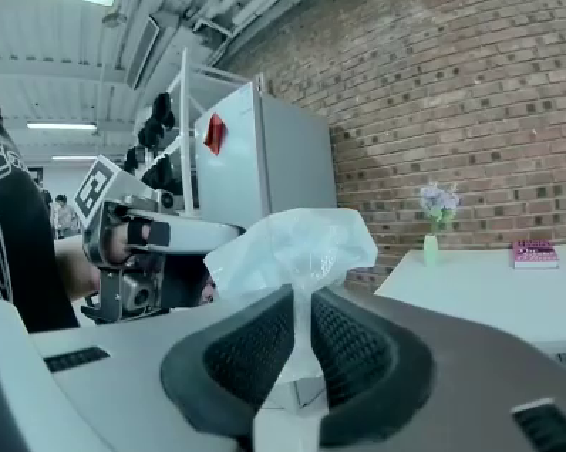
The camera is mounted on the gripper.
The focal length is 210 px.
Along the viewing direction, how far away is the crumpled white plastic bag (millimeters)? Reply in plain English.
The crumpled white plastic bag is at a depth of 120 mm.
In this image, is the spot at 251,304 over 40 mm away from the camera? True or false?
true
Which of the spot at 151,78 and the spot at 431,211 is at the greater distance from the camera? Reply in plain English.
Between the spot at 151,78 and the spot at 431,211, the more distant from the lens is the spot at 151,78.
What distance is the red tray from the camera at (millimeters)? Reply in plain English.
I can't answer that: there isn't a red tray in the photo.
